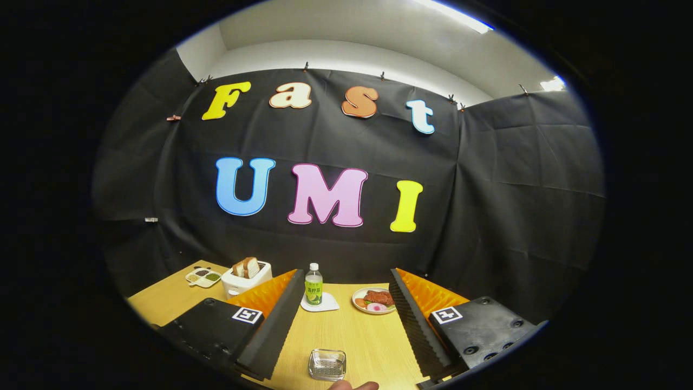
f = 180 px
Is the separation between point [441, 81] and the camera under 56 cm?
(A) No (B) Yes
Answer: A
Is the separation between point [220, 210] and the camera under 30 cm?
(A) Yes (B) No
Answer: B
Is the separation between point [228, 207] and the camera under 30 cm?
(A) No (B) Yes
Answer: A
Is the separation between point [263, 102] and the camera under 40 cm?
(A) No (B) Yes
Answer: A
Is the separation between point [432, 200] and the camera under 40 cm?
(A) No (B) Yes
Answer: A
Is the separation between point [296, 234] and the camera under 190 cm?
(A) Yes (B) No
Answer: A
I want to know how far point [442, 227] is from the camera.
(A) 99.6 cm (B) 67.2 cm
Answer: A
